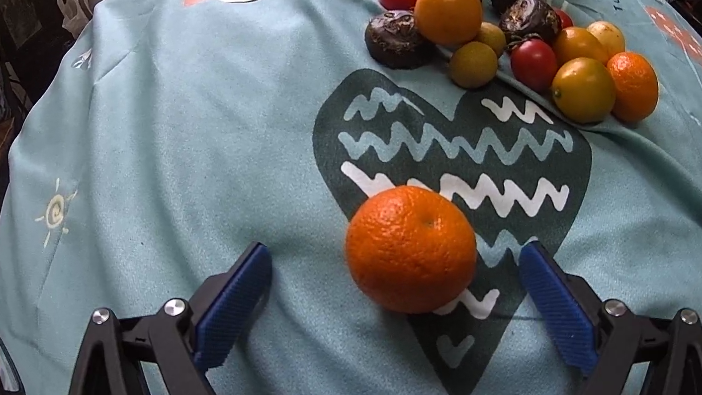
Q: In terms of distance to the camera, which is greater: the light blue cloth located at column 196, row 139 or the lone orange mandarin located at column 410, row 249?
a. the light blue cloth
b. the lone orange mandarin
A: a
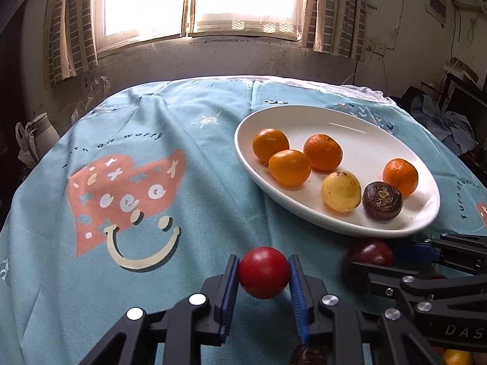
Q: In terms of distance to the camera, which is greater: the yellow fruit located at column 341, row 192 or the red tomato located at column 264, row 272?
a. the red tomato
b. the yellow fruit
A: b
